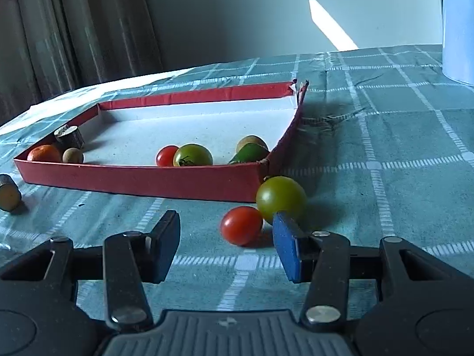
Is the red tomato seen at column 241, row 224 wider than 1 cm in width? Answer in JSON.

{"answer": true}

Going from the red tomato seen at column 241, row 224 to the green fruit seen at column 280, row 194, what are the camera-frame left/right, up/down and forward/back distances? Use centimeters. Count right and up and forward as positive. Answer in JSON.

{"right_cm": 2.5, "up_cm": 1.8, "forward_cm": 0.5}

